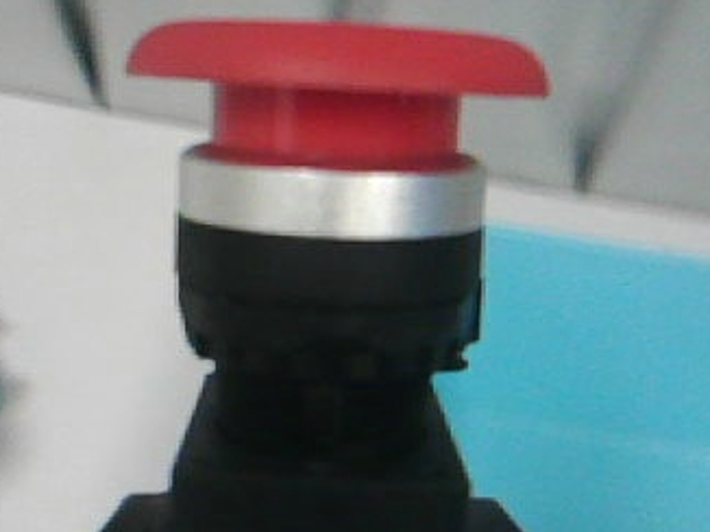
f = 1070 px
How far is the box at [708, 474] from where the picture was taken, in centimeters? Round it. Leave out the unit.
43
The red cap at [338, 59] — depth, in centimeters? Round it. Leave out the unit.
8
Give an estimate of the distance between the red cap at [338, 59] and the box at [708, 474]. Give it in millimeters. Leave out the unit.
382
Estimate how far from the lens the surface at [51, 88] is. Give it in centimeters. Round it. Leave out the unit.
54
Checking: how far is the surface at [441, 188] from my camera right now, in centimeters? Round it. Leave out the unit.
9
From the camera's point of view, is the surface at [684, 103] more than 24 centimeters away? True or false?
True
